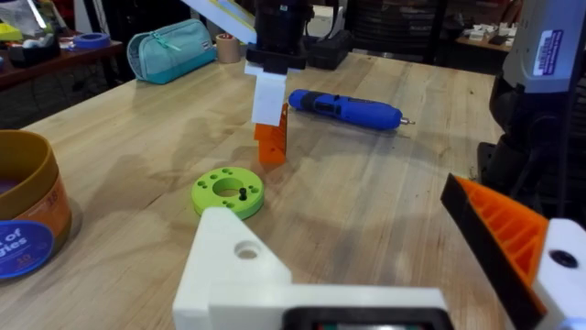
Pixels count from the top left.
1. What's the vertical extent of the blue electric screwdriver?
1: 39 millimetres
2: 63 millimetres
1
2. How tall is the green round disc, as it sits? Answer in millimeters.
21 millimetres.
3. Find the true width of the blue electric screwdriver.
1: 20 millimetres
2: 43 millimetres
2
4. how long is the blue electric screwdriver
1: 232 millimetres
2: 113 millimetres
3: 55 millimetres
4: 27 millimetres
1
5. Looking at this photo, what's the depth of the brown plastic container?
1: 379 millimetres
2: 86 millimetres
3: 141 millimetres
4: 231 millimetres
1
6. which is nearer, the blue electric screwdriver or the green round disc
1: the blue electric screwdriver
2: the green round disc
2
